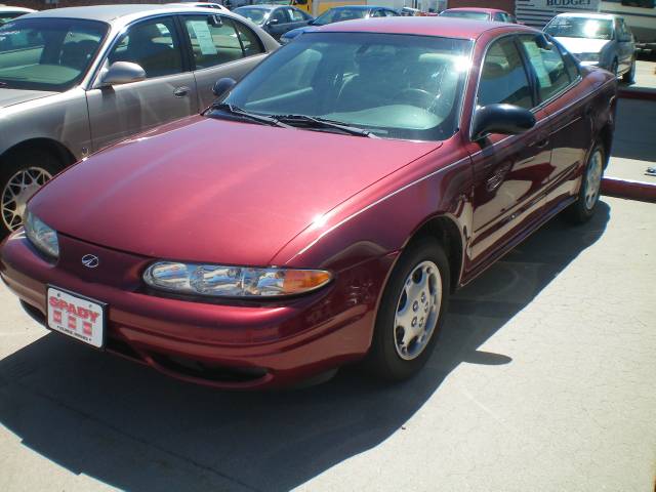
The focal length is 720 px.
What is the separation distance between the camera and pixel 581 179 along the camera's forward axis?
515 cm

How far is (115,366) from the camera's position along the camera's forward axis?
333 centimetres

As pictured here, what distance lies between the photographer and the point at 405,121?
3.51m

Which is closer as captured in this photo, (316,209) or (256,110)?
(316,209)

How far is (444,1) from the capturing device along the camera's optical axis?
35.3 metres

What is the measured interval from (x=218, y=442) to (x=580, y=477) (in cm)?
137

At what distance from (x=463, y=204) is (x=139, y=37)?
3284 millimetres

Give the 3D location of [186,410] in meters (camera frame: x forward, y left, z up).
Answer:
(3.02, 0.60, -0.69)

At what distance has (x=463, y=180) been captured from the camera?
3.36 meters

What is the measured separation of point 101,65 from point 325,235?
323 centimetres

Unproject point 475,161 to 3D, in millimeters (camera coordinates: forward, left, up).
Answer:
(3463, -708, 407)

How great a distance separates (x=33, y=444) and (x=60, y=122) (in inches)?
104

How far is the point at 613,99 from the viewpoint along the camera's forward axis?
222 inches

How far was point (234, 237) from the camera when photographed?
2650 millimetres

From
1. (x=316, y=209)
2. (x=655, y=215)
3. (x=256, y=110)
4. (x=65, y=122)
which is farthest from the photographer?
(x=655, y=215)

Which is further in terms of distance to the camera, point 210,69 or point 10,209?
point 210,69

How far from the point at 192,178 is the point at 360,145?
2.61 feet

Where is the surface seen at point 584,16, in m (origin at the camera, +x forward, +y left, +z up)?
(14.22, -5.08, 4.53)

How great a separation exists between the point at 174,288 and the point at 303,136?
3.79 ft

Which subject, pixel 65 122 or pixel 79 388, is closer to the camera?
pixel 79 388

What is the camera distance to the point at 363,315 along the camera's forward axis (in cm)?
277

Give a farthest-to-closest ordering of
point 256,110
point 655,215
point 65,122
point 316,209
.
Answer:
point 655,215, point 65,122, point 256,110, point 316,209

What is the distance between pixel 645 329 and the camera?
383 centimetres
